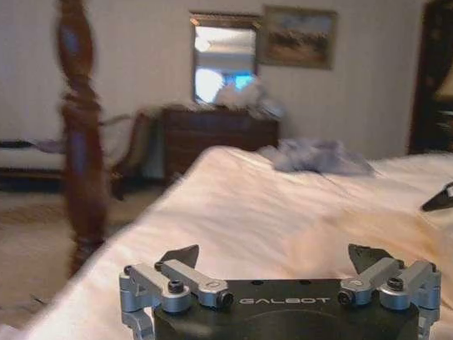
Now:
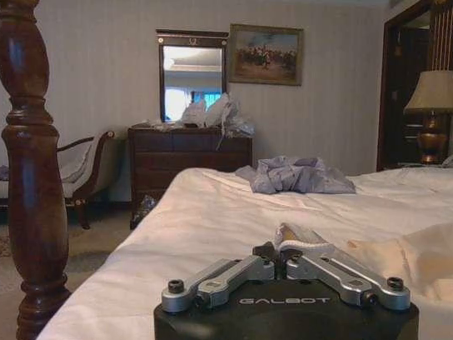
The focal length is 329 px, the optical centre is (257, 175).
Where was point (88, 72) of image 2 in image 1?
[126, 52]
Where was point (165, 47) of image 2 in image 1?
[198, 28]
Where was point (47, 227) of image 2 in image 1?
[91, 190]
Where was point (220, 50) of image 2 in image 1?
[253, 32]
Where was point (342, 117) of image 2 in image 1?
[373, 102]
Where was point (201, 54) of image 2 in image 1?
[235, 36]
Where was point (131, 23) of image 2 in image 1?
[167, 5]
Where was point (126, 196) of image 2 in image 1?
[157, 172]
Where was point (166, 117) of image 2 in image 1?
[199, 98]
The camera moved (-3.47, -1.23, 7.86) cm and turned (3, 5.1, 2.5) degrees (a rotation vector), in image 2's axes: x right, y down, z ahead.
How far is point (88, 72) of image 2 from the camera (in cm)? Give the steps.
In image 1: (126, 52)
Lens distortion: small
Corrected for the turn = (126, 52) rotated by (-3, -5.1, -2.5) degrees = (88, 73)
Shift in y = 73 − 72 = 1 px, too small to triangulate
Depth by eye ≈ 322.3 cm
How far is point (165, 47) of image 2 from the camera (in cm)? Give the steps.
In image 1: (198, 28)
Lens distortion: small
Corrected for the turn = (198, 28) rotated by (-3, -5.1, -2.5) degrees = (163, 49)
Shift in x = 163 − 165 = -2 px, too small to triangulate
Depth by eye ≈ 327.3 cm
